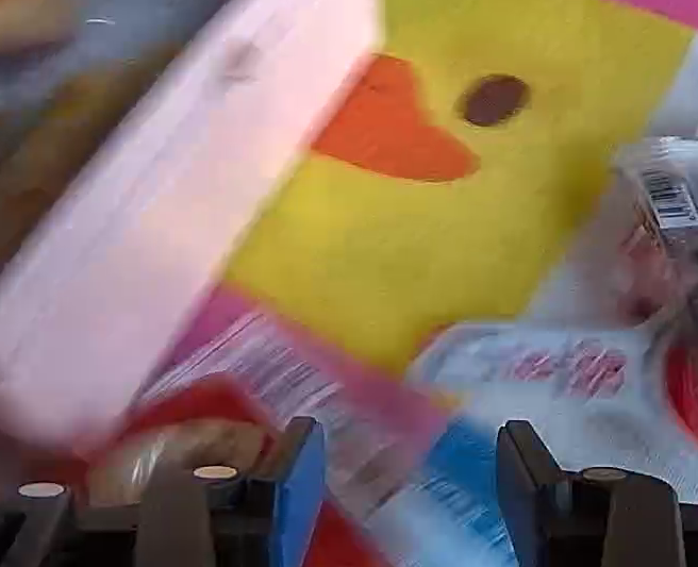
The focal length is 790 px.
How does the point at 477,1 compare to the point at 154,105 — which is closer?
the point at 154,105

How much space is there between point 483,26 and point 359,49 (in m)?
0.07

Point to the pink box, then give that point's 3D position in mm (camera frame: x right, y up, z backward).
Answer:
(184,170), at (-43, 29, -201)

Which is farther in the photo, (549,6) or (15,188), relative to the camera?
(549,6)

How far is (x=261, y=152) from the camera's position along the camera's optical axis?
233 mm

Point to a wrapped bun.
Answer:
[184, 452]

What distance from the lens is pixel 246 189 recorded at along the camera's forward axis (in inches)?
9.16

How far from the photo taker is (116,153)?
18.0cm

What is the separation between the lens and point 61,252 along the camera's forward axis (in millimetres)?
170

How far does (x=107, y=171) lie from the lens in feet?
0.58

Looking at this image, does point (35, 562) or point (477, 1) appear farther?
point (477, 1)

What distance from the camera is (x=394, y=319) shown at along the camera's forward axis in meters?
0.23

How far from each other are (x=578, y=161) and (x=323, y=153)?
8.7 centimetres

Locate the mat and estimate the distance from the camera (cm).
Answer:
[610, 64], 28.6 cm

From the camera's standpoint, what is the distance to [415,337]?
22.2 centimetres

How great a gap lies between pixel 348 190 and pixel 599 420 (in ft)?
0.37

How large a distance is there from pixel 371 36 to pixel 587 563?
0.22 meters

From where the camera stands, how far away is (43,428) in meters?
0.18

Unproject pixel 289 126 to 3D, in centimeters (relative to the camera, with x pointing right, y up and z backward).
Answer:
(-1.9, 4.9, -24.4)

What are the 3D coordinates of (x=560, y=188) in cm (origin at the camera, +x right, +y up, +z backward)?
(6.8, 3.1, -25.1)
